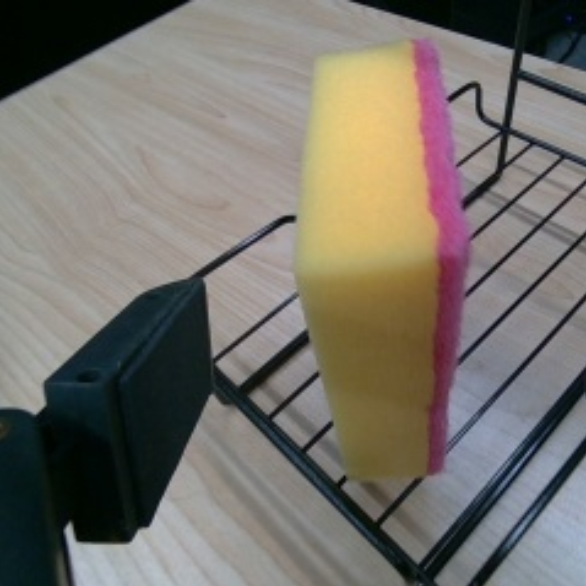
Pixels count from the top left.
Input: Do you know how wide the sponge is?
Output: Approx. 1 inch.
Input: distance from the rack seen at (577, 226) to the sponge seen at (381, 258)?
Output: Approx. 9 inches.
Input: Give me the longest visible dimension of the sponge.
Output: Approx. 5 inches.
